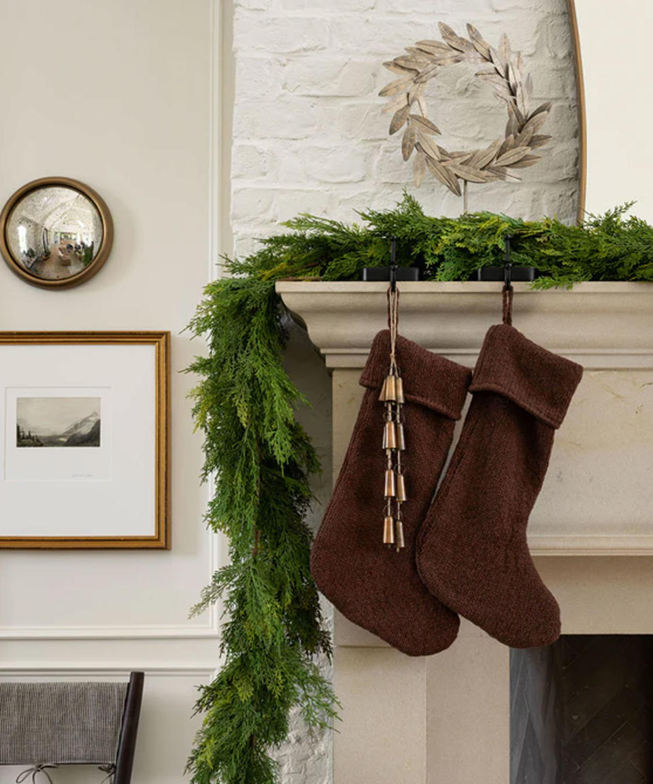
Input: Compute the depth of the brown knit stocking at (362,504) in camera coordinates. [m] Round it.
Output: That's 1.81 m.
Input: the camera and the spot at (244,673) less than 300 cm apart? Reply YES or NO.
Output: YES
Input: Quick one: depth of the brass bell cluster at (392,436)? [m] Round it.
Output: 1.76 m.
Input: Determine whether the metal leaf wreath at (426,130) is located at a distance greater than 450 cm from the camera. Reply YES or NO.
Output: NO
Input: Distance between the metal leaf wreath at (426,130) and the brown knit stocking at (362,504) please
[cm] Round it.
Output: approx 69 cm
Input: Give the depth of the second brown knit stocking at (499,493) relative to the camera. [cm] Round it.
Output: Maybe 178 cm.
